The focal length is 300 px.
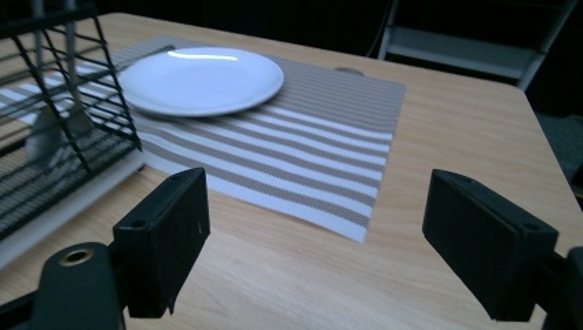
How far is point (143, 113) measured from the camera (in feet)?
1.103

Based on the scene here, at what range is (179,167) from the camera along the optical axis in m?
0.269

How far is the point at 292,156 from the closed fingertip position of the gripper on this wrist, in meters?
0.177

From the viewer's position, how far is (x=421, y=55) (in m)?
1.632

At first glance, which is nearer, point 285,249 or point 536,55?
point 285,249

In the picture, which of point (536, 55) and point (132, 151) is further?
point (536, 55)

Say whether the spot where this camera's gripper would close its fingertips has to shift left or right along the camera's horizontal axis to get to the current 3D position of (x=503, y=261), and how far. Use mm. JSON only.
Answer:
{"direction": "right", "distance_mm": 39}

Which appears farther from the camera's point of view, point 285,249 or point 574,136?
point 574,136

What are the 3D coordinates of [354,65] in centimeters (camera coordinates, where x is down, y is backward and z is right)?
(-16.1, -48.1, 10.2)

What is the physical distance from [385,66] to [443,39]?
4.514 ft

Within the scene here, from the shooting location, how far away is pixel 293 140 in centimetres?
30.7

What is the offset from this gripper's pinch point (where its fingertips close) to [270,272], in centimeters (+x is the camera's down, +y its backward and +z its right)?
(6.4, -8.2, -2.2)

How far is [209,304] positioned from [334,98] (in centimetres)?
28.8

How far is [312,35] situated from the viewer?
2.060 meters

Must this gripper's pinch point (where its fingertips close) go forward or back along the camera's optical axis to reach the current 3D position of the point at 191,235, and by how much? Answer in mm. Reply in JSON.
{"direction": "back", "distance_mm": 30}

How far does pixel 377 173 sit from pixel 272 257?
0.420 feet

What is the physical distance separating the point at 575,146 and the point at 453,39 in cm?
80.7

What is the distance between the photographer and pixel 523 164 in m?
0.298

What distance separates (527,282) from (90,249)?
0.094 metres

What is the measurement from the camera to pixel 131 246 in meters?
0.063

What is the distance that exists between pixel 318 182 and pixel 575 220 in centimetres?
21.2

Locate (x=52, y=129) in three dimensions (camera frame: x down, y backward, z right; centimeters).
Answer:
(-2.7, -22.6, -18.1)

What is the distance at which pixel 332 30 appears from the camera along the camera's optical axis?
198.7 cm

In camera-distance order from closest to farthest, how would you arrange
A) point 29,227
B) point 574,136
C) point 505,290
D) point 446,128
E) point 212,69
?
point 505,290, point 29,227, point 446,128, point 212,69, point 574,136

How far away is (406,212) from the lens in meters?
0.241

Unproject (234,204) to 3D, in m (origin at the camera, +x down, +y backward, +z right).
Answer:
(0.031, -0.239, -0.045)

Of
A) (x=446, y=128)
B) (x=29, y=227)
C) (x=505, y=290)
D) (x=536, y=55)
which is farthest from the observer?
(x=536, y=55)
